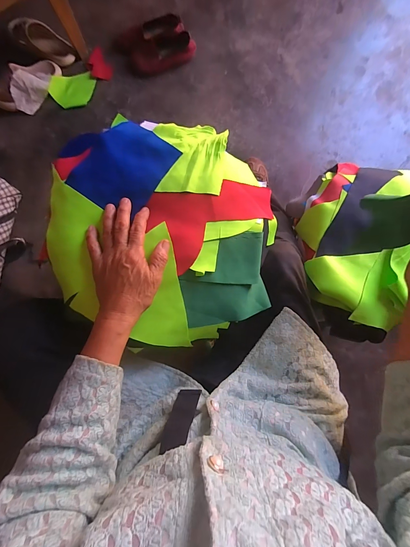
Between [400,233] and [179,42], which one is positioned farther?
[179,42]

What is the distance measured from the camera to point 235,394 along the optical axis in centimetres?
39.5

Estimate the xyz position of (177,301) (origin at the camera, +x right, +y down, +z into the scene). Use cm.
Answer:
(-4.0, 4.0, 38.4)

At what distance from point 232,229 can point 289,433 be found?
0.922 ft

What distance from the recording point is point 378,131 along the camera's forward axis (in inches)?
37.67

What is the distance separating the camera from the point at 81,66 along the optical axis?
0.894 m

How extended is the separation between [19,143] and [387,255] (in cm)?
107.1

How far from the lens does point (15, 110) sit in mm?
844

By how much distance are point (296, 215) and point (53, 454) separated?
63.8cm

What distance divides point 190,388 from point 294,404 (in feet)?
0.511

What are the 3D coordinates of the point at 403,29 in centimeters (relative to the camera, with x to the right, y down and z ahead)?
(74.9, -92.0, 100.6)

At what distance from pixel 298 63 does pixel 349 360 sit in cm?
102.9

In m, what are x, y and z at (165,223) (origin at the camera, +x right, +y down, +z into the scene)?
(-0.057, -0.072, 0.387)

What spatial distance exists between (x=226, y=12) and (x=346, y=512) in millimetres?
1342

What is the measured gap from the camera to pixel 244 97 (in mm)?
914

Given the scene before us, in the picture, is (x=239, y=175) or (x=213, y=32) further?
(x=213, y=32)

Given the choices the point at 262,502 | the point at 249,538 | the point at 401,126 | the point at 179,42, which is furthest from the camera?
the point at 401,126

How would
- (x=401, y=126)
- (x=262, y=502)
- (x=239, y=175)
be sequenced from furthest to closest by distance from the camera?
1. (x=401, y=126)
2. (x=239, y=175)
3. (x=262, y=502)

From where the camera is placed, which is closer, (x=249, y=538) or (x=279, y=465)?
(x=249, y=538)

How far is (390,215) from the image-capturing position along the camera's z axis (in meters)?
0.382

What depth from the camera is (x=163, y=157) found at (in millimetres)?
399

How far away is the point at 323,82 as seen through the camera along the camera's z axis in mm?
946

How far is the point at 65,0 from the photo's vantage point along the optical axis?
730 mm
